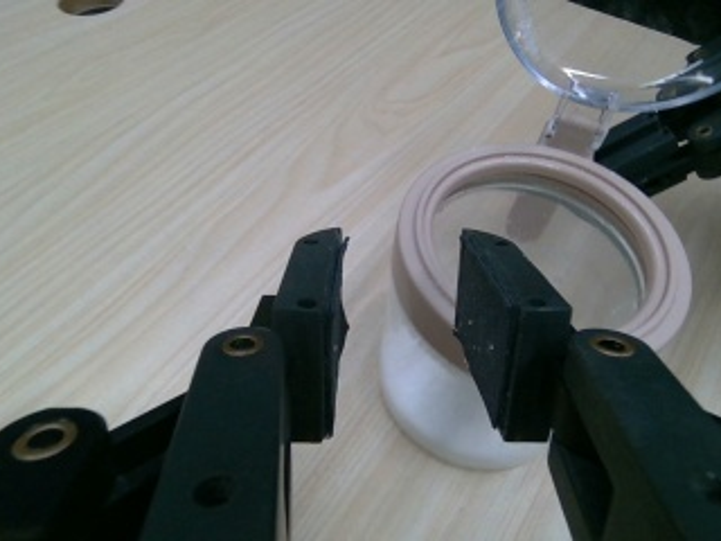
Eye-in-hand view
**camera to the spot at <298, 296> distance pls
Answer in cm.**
8.3 centimetres

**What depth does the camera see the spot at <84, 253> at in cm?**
24.1 centimetres

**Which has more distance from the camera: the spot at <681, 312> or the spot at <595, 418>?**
the spot at <681, 312>

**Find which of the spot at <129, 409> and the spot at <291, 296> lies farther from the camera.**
the spot at <129, 409>

